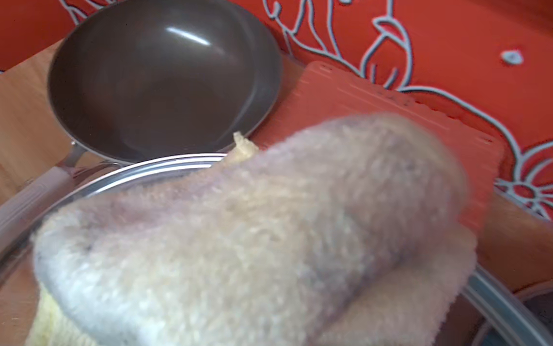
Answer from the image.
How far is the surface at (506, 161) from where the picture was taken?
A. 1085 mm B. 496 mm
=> B
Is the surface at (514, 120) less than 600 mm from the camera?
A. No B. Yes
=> B
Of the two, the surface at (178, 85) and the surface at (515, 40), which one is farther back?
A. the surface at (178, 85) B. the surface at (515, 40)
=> A
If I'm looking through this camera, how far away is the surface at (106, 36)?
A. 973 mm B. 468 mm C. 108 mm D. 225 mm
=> B
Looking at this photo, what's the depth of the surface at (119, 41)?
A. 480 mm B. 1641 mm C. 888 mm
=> A
